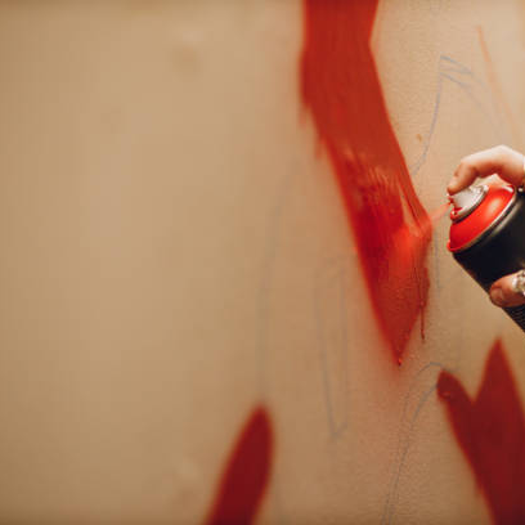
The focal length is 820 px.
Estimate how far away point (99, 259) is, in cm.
50.2
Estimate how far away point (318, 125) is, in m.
0.601
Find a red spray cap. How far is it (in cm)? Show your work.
Pixel: (476, 212)
Edge pixels: (447, 246), (502, 185)
Size in the image = sqrt((502 - 447)**2 + (246 - 185)**2) = 82 px
Actual size ~ 5.8 cm
Depth = focal length * actual size / size in the image = 820 * 5.8 / 82 = 58.0 cm
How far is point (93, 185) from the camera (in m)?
0.497
